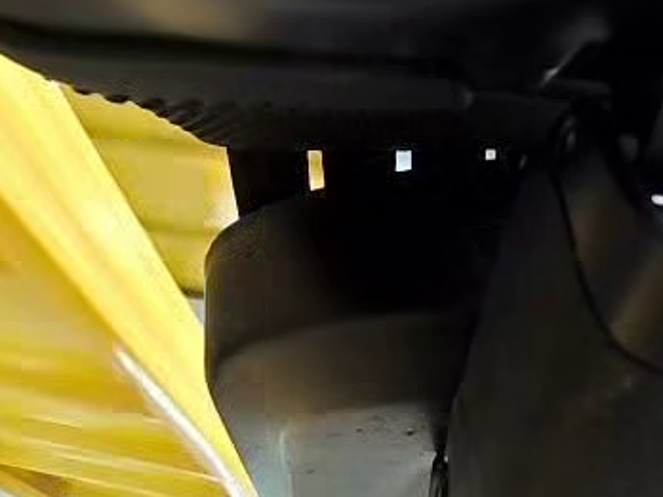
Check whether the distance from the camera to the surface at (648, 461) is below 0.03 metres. no
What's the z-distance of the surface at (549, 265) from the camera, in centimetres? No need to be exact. 6 centimetres
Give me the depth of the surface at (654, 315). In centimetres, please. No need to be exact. 5 centimetres
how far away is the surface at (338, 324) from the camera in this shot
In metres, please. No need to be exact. 0.10 metres
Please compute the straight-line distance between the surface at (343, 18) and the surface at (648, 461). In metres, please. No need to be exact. 0.06 metres
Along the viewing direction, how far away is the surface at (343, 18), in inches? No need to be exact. 2 inches
